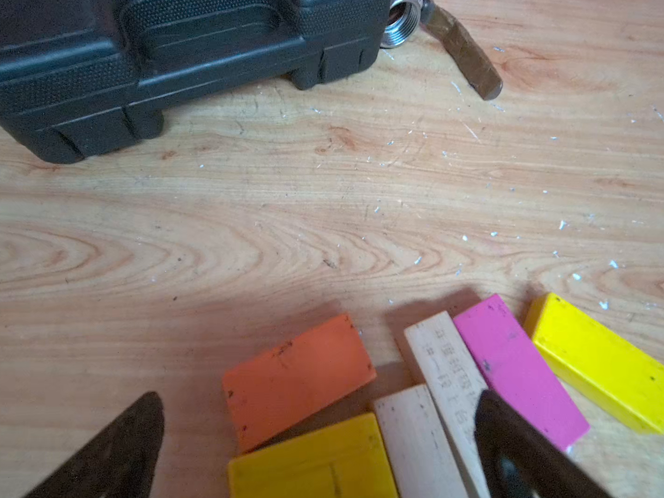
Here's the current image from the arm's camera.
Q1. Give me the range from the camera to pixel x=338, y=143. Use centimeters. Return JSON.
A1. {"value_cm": 21}

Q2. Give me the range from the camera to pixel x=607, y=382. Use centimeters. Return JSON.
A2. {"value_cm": 15}

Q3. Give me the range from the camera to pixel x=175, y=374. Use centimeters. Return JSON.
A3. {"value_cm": 14}

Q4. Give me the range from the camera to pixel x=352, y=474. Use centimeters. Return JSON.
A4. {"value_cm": 12}

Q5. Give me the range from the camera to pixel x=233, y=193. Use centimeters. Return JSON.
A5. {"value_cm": 18}

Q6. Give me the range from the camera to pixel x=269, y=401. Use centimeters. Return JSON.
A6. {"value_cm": 13}

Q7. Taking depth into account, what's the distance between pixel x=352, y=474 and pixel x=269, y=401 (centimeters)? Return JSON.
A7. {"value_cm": 4}

